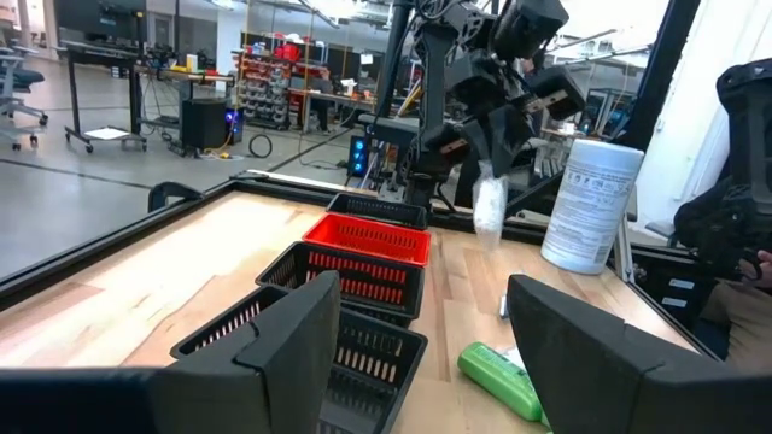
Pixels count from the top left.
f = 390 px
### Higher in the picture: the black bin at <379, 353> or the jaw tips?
The jaw tips

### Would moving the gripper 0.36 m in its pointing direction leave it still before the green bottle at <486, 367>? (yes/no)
No

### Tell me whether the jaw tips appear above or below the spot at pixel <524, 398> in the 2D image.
Above

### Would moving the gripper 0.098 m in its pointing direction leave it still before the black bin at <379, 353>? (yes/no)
Yes

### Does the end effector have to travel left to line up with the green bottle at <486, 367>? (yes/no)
No

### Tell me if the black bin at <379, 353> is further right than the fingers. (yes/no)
No

